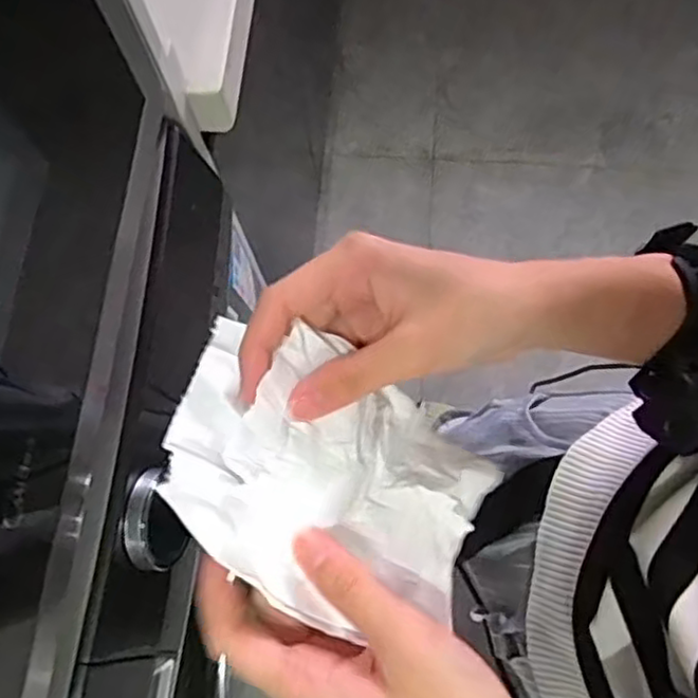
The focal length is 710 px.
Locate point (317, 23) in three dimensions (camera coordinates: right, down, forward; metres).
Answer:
(-0.067, -0.698, 1.534)

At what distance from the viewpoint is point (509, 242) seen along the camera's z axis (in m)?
1.380

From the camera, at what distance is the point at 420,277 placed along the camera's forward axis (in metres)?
0.265

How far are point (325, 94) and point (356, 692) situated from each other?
55.42 inches

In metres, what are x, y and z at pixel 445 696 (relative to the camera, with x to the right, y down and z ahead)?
(0.030, 0.109, 0.225)

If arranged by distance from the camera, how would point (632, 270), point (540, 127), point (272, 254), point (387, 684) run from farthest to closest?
point (540, 127) > point (272, 254) > point (632, 270) > point (387, 684)

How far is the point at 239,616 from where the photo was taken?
24.9 cm

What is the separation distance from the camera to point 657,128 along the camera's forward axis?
1.520 m

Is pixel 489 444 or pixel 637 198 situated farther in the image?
pixel 637 198

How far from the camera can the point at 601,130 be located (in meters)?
1.520

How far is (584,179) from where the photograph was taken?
145.0cm

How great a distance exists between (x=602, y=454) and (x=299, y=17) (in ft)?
4.407

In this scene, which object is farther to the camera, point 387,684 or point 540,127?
point 540,127

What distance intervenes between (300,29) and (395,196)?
1.377 feet

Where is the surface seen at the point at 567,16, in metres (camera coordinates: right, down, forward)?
(0.505, -0.770, 1.654)

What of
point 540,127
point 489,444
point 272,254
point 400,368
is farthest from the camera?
point 540,127

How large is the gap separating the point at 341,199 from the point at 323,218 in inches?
2.12

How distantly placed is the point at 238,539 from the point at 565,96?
5.076 ft

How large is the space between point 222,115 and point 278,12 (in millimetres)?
1040

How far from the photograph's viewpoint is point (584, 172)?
1454 millimetres

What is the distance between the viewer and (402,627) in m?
0.237

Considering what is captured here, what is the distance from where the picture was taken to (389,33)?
5.265 feet

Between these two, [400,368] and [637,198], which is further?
[637,198]
